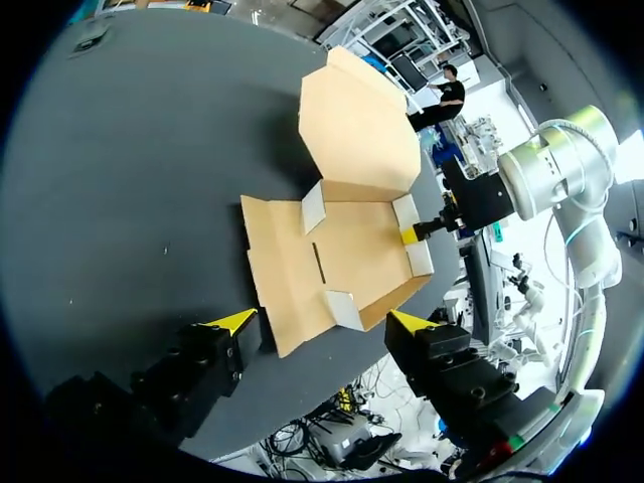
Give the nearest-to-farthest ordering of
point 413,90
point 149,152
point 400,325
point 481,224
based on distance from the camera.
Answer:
1. point 400,325
2. point 149,152
3. point 481,224
4. point 413,90

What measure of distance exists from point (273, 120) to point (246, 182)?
10.6 centimetres

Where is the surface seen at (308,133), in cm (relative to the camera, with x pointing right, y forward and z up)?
(-1.4, 18.0, 9.5)

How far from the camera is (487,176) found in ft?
0.680

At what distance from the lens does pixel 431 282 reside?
1.306 ft

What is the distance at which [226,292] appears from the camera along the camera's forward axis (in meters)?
0.154

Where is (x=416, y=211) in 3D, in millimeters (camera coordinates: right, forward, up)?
(151, 323, 39)

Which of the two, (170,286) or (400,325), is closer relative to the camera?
(400,325)

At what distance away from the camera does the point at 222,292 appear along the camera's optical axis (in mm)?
152

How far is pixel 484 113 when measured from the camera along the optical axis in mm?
3109

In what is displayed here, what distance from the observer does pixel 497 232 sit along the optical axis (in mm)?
3129

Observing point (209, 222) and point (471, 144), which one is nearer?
point (209, 222)

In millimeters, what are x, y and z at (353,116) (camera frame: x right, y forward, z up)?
(35, 216, 138)

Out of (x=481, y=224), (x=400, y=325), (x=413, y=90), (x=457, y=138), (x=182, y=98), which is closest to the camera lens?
(x=400, y=325)

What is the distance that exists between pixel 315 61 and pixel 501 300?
4.163 m

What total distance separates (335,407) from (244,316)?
115.5 centimetres

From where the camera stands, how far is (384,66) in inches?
47.58

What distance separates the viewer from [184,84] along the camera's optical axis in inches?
6.34

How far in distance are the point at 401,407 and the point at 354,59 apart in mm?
2206

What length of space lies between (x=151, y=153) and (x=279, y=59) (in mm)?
301

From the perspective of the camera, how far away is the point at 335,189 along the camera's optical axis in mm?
234

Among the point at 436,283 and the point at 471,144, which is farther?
the point at 471,144

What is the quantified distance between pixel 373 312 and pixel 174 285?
0.202 m
